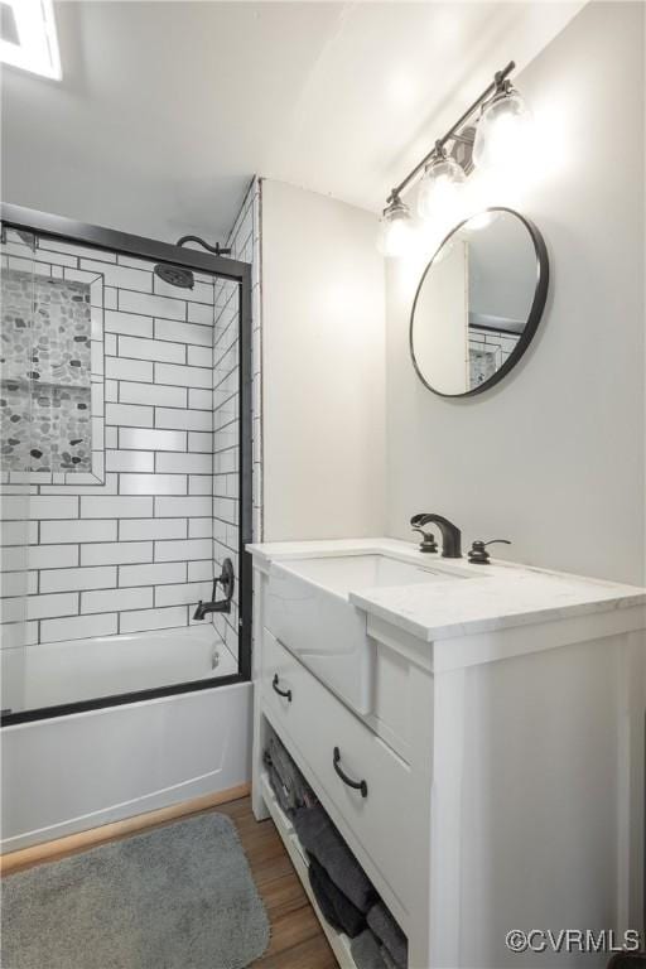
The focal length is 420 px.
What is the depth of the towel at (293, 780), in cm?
123.3
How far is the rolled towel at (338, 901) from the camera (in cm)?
91.7
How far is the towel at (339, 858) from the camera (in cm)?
96.0
